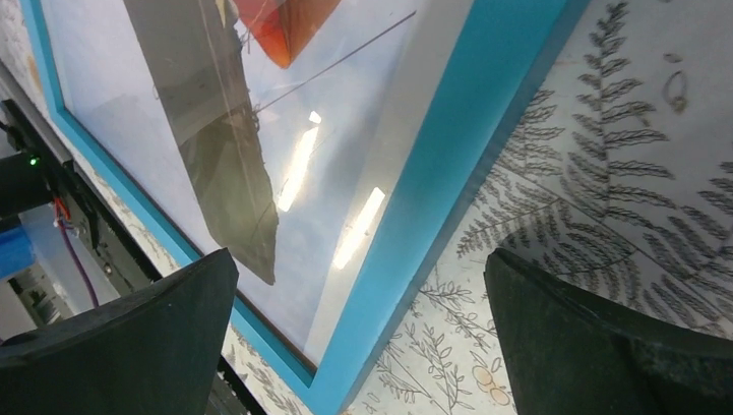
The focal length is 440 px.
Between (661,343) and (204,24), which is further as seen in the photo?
(204,24)

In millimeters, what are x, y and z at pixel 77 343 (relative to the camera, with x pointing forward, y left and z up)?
(71, 47, -22)

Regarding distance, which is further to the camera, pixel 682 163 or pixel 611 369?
pixel 682 163

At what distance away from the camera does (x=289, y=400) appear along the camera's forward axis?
1.062 ft

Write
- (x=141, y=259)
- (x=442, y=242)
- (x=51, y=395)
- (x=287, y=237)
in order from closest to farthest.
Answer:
(x=51, y=395) < (x=442, y=242) < (x=287, y=237) < (x=141, y=259)

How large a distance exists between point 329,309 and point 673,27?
17.5cm

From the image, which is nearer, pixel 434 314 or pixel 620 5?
pixel 620 5

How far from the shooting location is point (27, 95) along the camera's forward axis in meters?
0.49

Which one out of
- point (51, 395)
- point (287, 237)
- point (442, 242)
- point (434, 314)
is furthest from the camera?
point (287, 237)

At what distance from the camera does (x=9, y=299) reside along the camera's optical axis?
2180 millimetres

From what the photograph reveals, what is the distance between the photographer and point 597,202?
122 mm

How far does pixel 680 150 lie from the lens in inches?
4.10

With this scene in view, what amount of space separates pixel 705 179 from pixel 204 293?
5.08 inches

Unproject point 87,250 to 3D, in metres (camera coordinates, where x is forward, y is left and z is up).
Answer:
(0.549, 0.353, -0.055)

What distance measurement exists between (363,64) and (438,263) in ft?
0.26

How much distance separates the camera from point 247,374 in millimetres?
360

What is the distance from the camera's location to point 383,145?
0.16 meters

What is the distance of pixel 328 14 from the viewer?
0.484 feet

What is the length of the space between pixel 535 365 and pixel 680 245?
4.9cm

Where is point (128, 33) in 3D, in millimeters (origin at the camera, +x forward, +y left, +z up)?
(241, 133, 97)

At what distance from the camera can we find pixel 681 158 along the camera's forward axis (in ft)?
0.34

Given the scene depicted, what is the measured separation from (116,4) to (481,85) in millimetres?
220

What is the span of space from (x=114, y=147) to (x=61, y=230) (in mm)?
344
